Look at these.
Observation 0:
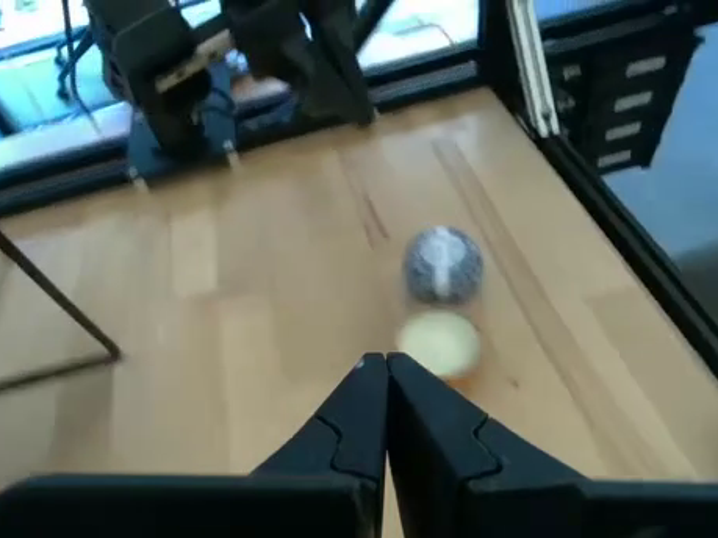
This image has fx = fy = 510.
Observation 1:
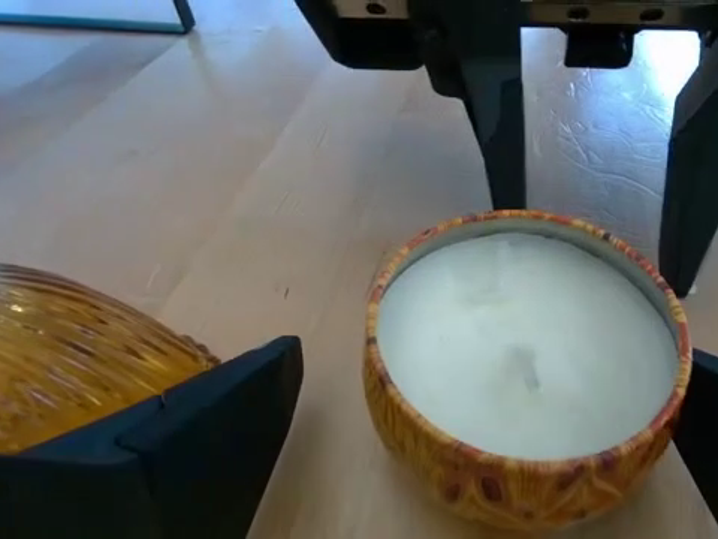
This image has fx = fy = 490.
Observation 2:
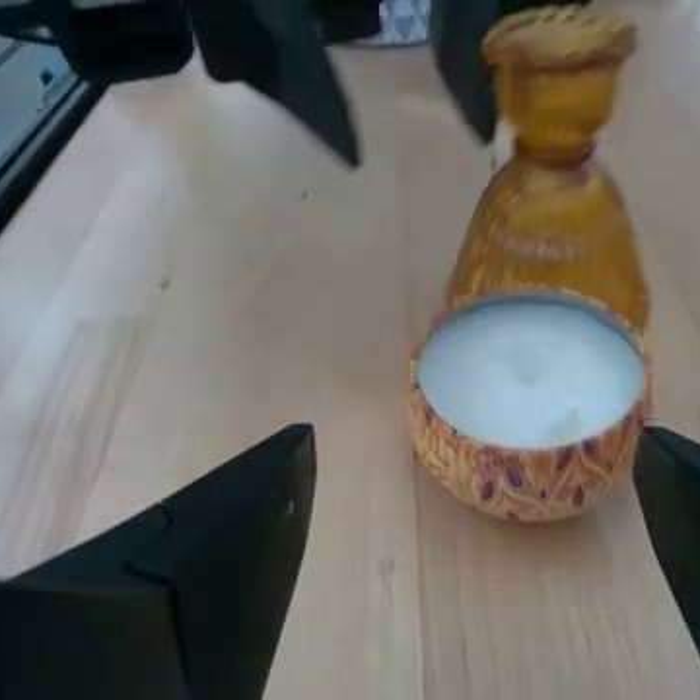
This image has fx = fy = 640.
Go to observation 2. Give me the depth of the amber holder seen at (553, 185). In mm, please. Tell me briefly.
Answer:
The camera is 171 mm from the amber holder seen at (553, 185).
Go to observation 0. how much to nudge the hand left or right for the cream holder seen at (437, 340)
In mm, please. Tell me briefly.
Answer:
59 mm right.
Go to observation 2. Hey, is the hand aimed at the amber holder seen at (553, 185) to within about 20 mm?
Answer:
no
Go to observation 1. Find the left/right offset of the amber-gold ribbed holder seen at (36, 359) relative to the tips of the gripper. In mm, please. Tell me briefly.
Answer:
76 mm left, roughly.
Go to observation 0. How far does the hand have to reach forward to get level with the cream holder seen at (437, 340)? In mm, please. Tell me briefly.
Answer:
Looks like 219 mm.
